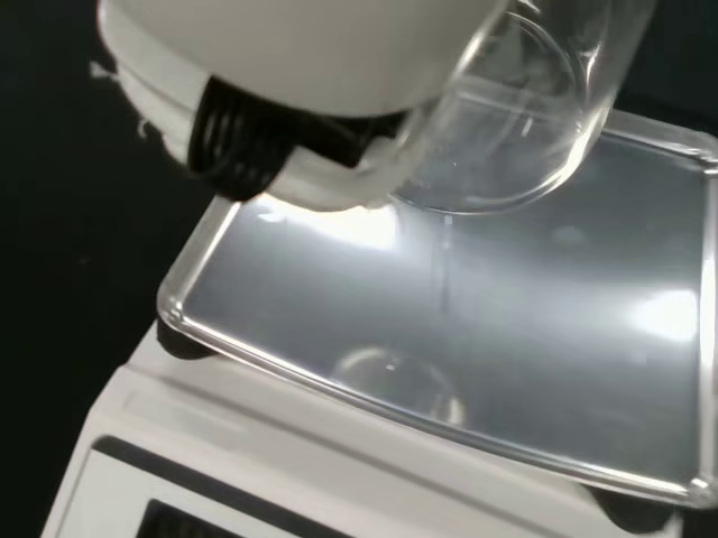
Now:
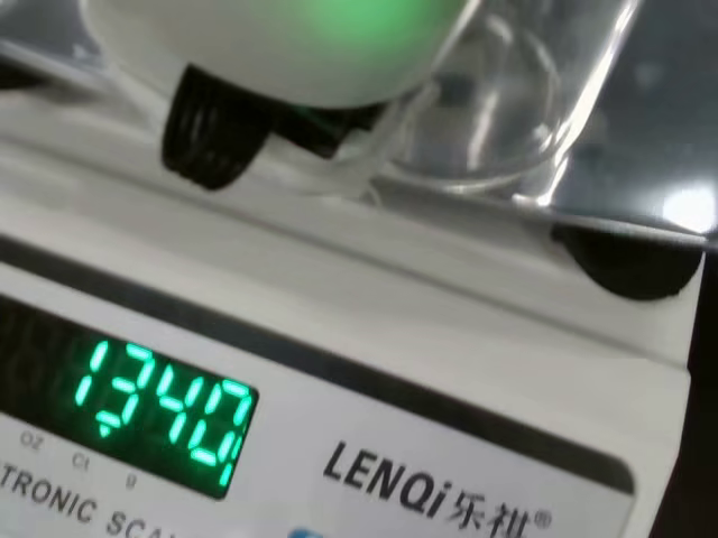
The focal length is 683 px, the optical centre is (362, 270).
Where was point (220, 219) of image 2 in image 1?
[341, 459]
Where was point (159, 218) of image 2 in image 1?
[299, 458]
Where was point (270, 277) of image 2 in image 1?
[378, 506]
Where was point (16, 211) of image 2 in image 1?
[199, 452]
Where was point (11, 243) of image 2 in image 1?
[197, 477]
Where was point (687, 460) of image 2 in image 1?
out of view
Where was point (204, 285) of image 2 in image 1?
[332, 511]
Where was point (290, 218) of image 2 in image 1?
[389, 458]
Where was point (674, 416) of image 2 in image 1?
out of view
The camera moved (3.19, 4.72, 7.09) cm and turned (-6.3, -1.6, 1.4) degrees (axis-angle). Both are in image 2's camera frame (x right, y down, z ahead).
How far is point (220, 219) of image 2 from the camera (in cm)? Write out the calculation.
Same point in image 1: (341, 459)
Lens distortion: small
With the camera's turn undone = (341, 459) rotated by (6.3, 1.6, -1.4) degrees = (364, 380)
Shift in y = 380 − 219 = 161 px
Pixels from centre = 380 − 270 = 110 px
Depth = (focal length × move down − pixels from centre × move ahead) / shift = (683 × 4.72 − 110 × 7.09) / 161 = (3223.76 − 779.9) / 161 = 2443.86 / 161 = 15.2 cm
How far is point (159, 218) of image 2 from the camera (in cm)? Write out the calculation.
Same point in image 1: (299, 458)
Lens distortion: small
With the camera's turn undone = (299, 458) rotated by (6.3, 1.6, -1.4) degrees = (323, 380)
Shift in x = 323 − 159 = 164 px
Pixels from centre = 323 − 362 = -39 px
Depth = (focal length × move right − pixels from centre × move ahead) / shift = (683 × 3.19 − (-39) × 7.09) / 164 = (2178.77 − (-276.51)) / 164 = 2455.28 / 164 = 15.0 cm
